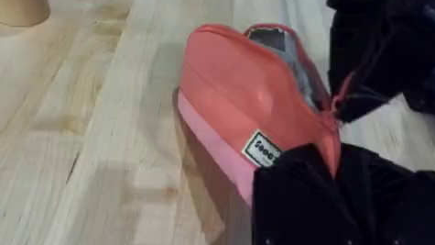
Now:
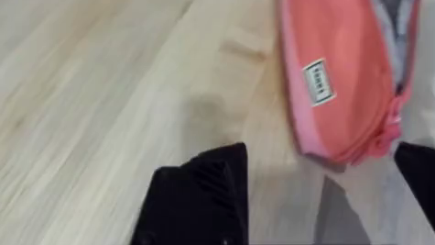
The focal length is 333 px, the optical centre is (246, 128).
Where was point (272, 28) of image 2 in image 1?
[176, 153]
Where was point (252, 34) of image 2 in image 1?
[156, 168]
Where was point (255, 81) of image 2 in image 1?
[171, 224]
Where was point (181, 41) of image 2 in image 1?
[75, 211]
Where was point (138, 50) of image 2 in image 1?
[22, 244]
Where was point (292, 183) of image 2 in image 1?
out of view
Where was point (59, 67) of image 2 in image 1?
out of view
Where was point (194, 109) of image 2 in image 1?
out of view
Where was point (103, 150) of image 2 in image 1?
out of view
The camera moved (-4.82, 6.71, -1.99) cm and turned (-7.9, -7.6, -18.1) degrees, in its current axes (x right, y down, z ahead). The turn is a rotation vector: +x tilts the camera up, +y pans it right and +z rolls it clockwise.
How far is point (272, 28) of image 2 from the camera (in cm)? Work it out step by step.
Match in image 1: (176, 153)
Lens distortion: small
Without the rotation = (176, 153) rotated by (7.9, 7.6, 18.1) degrees = (223, 92)
Parallax in y = 92 − 28 = 64 px
Pixels from centre = 92 − 128 = -36 px
Depth = (focal length × move down − pixels from centre × move ahead) ÷ parallax = (333 × 6.71 − (-36) × (-1.99)) ÷ 64 = (2234.43 − 71.64) ÷ 64 = 2162.79 ÷ 64 = 33.8 cm
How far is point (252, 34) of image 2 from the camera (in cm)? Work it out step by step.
Match in image 1: (156, 168)
Lens distortion: small
Without the rotation = (156, 168) rotated by (7.9, 7.6, 18.1) degrees = (201, 100)
Parallax in y = 100 − 34 = 66 px
Pixels from centre = 100 − 128 = -28 px
Depth = (focal length × move down − pixels from centre × move ahead) ÷ parallax = (333 × 6.71 − (-28) × (-1.99)) ÷ 66 = (2234.43 − 55.72) ÷ 66 = 2178.71 ÷ 66 = 33.0 cm
